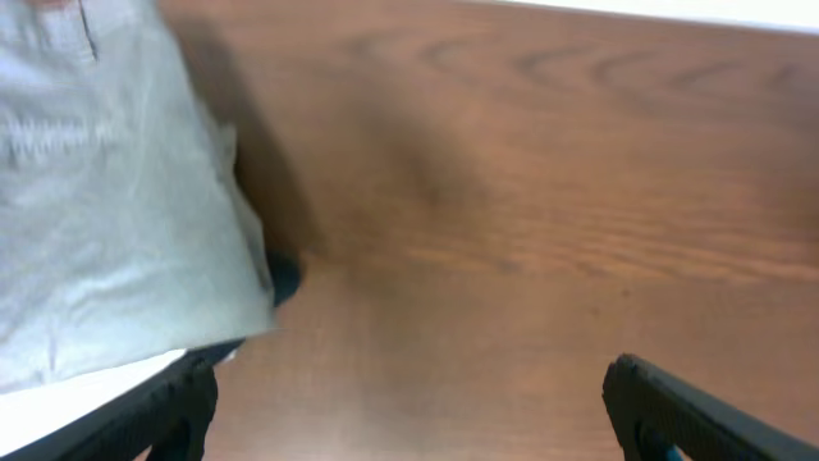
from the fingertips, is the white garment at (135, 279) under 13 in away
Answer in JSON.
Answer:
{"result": true}
